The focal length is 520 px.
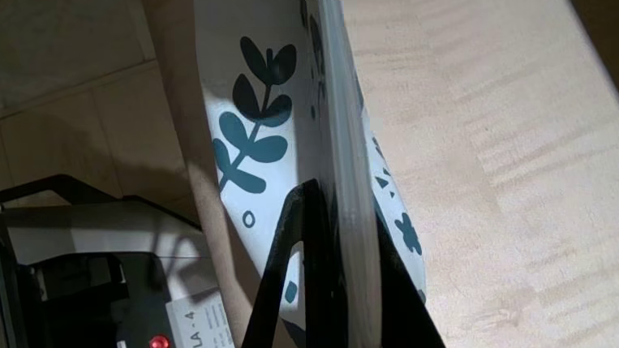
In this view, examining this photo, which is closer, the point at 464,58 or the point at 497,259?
the point at 497,259

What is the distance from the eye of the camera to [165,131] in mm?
1038

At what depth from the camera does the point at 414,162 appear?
0.817ft

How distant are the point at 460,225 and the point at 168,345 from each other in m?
0.554

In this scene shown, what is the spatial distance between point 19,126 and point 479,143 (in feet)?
3.387

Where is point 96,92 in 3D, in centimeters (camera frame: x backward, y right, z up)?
(-106.1, -43.5, 16.5)

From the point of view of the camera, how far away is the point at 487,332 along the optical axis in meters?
0.224

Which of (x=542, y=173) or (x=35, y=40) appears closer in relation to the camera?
(x=542, y=173)

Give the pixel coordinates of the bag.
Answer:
[247, 86]

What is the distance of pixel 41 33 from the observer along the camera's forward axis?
110.6 cm

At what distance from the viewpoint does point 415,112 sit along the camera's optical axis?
257mm

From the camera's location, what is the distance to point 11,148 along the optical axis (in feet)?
3.359

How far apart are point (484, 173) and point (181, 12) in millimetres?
172

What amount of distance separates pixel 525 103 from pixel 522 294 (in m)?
0.093

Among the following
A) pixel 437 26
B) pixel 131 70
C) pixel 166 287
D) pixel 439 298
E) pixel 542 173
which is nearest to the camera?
pixel 439 298

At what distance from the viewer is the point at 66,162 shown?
3.325 feet

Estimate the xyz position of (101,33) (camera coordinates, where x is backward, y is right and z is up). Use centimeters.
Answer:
(-110.5, -43.9, 29.4)

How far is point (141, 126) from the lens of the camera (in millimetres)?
1037
